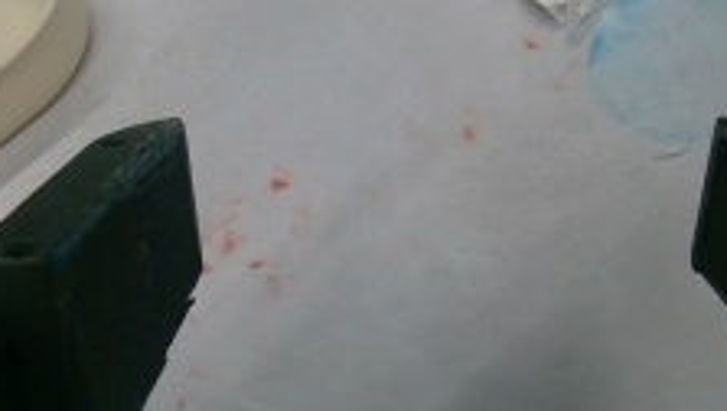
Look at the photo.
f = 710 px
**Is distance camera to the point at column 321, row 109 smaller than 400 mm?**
Yes.

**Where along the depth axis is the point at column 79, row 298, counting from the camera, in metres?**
Approximately 0.076 m.

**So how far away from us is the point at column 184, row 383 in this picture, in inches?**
Approximately 5.7 in.

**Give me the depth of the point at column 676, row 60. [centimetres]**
Approximately 15.5 cm.

